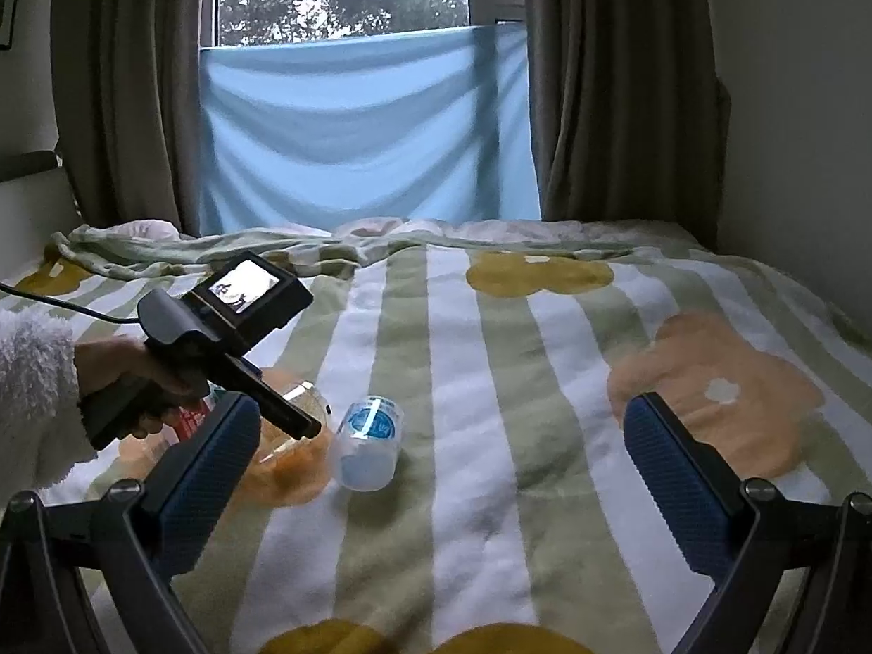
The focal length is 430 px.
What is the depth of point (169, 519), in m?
0.061
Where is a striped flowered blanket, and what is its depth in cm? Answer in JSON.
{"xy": [510, 426], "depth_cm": 40.9}
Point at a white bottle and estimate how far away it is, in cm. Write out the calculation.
Location: (369, 441)
Edges: (334, 437), (399, 450)
Size in the image = sqrt((399 - 334)**2 + (450 - 437)**2) = 66 px
Physical size ~ 5.4 cm
Distance = focal length * physical size / size in the image = 430 * 5.4 / 66 = 35.2 cm
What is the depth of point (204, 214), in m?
1.263
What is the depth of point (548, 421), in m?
0.403
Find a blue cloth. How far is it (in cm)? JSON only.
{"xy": [369, 131], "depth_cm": 123.3}
